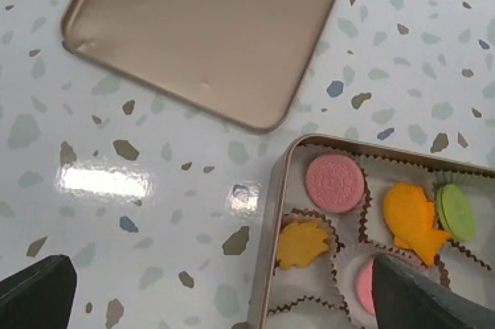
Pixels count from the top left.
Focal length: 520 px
With image x growing to the right, if the target is the pink round at (334, 175) and the gripper is at the green round at (457, 218), is the error (target x minus gripper x) negative or positive? negative
To move the orange fish farther from the frame's centre, would a left or right pan of the camera help? left
If the arm must stay on the far side of the green round at (457, 218) from the pink round at (334, 175), which side of the green round at (457, 218) should it be on, right or left? right
Hit the orange fish from its left side, as seen in the image: would it move toward the picture's middle? no
